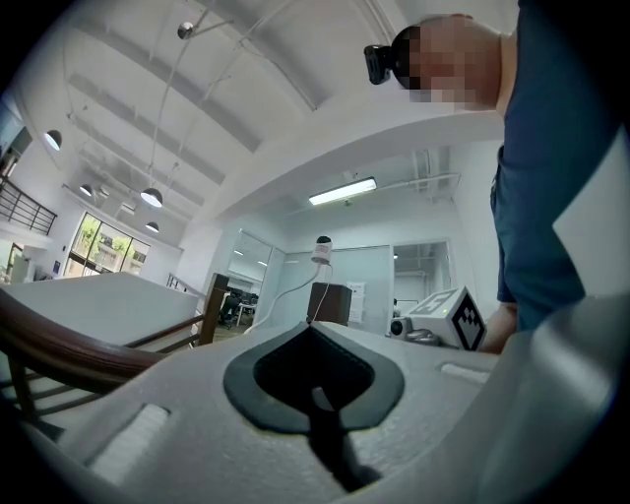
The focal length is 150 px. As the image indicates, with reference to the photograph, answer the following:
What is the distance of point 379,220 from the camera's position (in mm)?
2683

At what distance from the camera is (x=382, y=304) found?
6.999 ft

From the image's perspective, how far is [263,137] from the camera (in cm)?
225.5

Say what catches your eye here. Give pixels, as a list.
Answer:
- handrail (59, 349)

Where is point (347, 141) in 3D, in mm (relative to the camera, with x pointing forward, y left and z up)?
(865, -227, 742)

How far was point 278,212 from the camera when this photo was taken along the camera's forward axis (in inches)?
142.67

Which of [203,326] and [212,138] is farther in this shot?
[212,138]

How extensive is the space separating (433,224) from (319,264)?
2.52 m

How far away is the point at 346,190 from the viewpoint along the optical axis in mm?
2234

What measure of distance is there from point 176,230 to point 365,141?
6608 millimetres

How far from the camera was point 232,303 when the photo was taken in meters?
3.87

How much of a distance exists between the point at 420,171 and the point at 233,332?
5744mm

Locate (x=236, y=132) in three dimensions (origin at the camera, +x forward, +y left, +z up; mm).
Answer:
(2066, 1386, 2114)

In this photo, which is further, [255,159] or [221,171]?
[221,171]

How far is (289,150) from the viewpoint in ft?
4.53

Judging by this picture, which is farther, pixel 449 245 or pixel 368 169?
pixel 368 169

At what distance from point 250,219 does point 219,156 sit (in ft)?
5.22

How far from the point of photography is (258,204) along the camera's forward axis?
1631 millimetres
